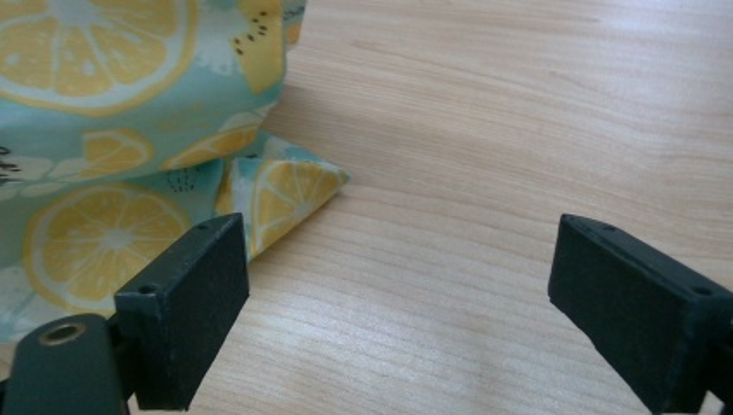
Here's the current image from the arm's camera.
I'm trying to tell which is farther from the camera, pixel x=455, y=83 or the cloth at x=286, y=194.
Pixel x=455, y=83
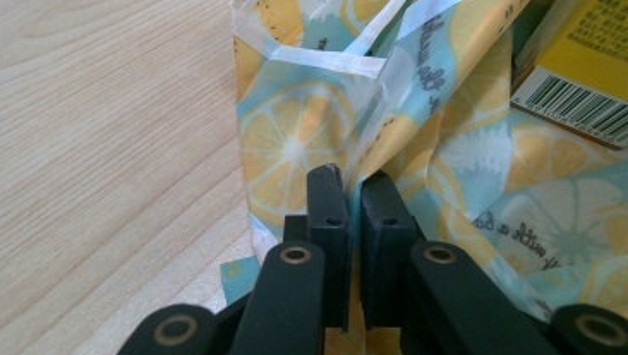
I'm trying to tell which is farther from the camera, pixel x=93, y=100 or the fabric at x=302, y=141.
Pixel x=93, y=100
